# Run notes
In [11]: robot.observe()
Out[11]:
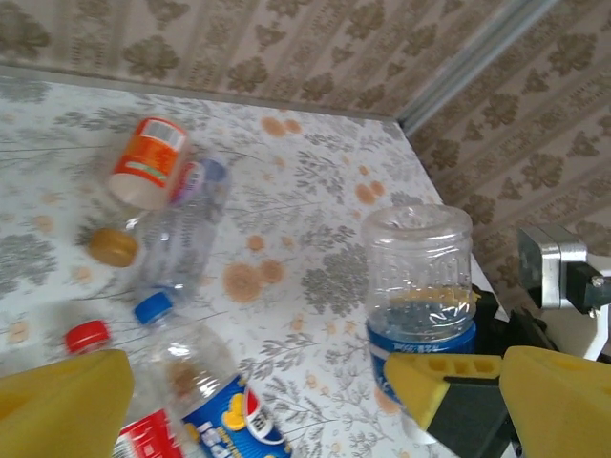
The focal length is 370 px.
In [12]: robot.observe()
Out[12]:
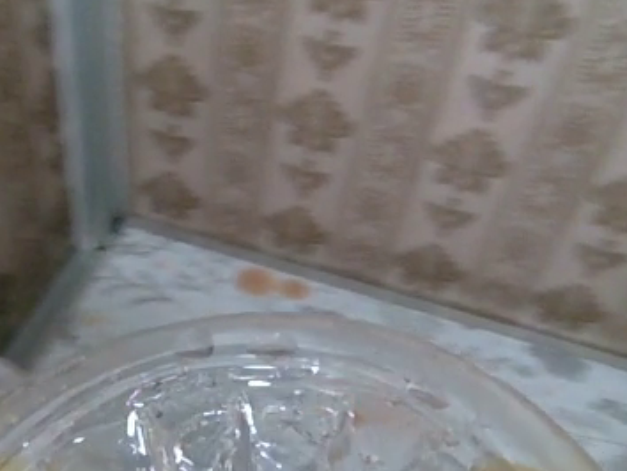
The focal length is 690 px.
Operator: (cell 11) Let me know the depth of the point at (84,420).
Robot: 76 millimetres.
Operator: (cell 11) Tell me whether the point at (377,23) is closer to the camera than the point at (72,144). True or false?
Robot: False.
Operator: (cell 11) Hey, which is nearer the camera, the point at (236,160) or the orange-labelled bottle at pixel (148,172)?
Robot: The orange-labelled bottle at pixel (148,172).
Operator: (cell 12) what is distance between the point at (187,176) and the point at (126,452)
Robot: roughly 655 millimetres
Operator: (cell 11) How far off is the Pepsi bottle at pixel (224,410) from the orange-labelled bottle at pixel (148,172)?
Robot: Estimated: 219 millimetres.
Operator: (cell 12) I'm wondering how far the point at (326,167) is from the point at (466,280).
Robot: It's about 187 millimetres.
